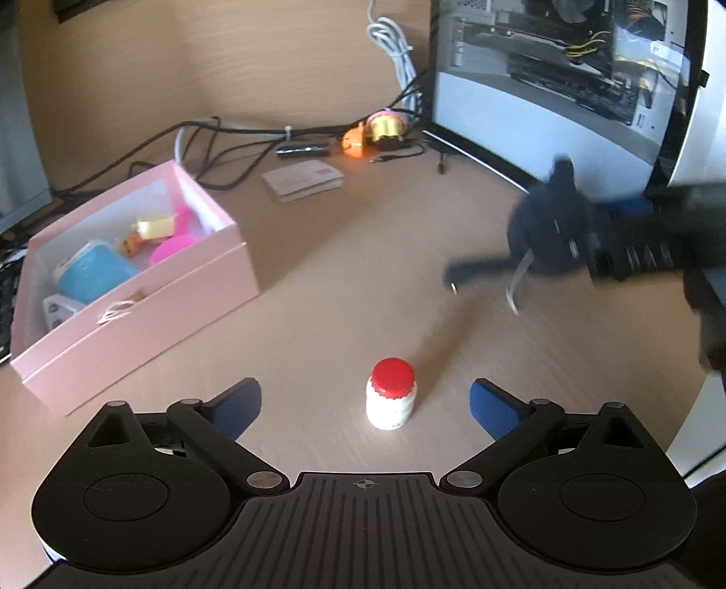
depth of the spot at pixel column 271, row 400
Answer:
roughly 19.9 cm
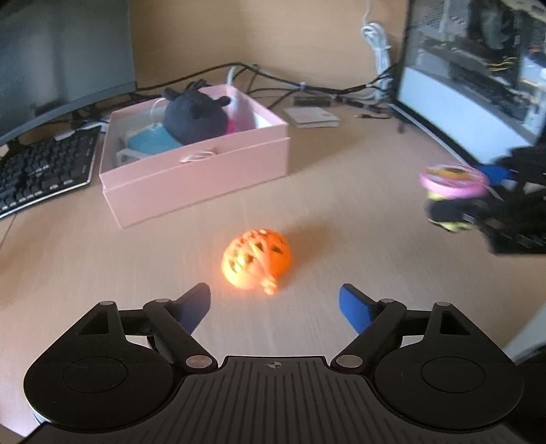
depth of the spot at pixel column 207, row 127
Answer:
roughly 28.0 cm
